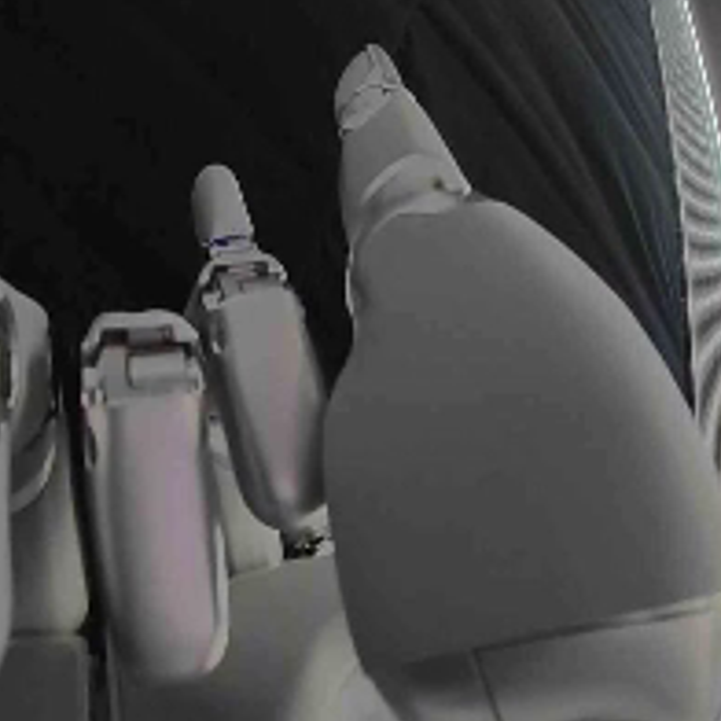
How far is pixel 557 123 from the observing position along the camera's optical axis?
3.770 feet

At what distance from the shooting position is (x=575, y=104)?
125.6 cm

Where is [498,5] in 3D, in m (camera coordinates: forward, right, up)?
(1.088, 0.357, 0.713)

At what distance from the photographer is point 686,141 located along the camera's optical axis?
6.060ft

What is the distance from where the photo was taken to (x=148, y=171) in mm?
494

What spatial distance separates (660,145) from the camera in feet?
5.815

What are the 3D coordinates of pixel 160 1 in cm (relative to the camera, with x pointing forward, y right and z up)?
(52.7, -25.9, 35.9)

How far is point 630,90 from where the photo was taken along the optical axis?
1670 mm

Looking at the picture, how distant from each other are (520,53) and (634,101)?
91.4 cm

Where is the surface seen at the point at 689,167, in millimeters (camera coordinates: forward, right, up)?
(1786, 1430, 622)

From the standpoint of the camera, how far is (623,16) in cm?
191.2

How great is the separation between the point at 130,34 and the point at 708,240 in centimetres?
193.3

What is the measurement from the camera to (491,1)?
1.068 meters

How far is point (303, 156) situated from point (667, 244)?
4.886 feet

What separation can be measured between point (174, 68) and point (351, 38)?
32.2cm

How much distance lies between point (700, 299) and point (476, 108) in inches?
46.27

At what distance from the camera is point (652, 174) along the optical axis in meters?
1.601

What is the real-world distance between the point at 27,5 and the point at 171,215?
0.265 meters
